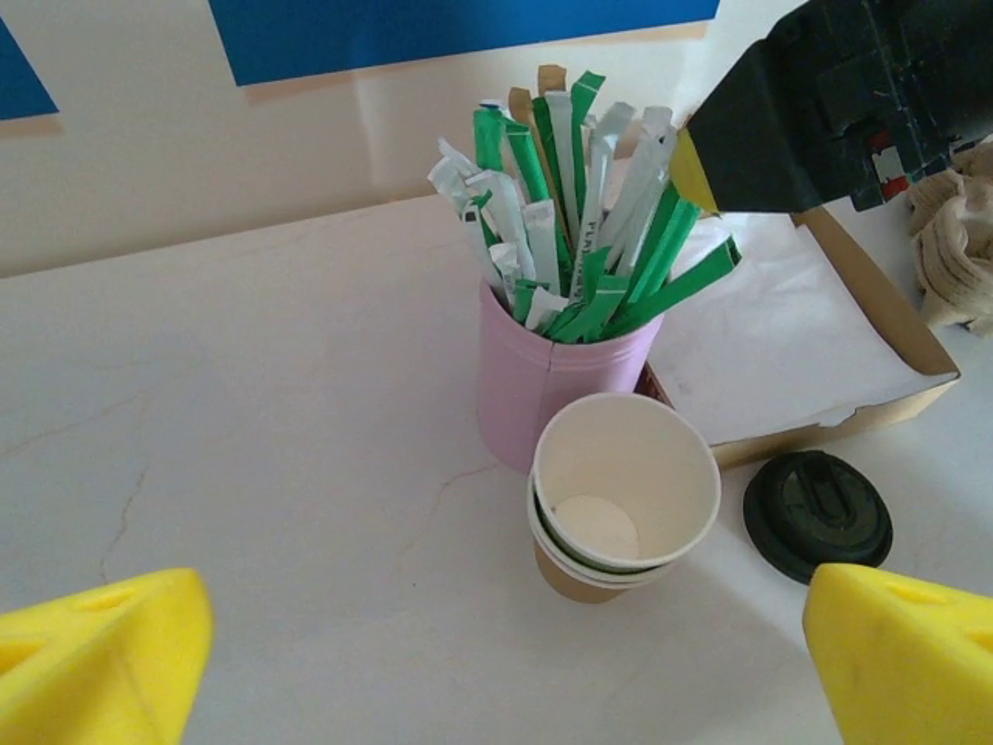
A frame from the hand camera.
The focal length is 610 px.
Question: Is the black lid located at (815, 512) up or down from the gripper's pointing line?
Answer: Down.

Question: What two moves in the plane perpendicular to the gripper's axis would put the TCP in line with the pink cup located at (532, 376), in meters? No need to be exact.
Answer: 0.02 m to the right; 0.07 m down.

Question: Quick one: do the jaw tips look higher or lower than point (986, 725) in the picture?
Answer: Higher.

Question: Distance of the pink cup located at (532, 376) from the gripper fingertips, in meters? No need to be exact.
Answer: Roughly 0.24 m.

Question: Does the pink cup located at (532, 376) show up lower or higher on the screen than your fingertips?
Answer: Higher.

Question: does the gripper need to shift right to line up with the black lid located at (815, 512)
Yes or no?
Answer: Yes.

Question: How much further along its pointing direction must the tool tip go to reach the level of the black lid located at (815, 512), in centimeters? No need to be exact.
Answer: Roughly 24 cm.

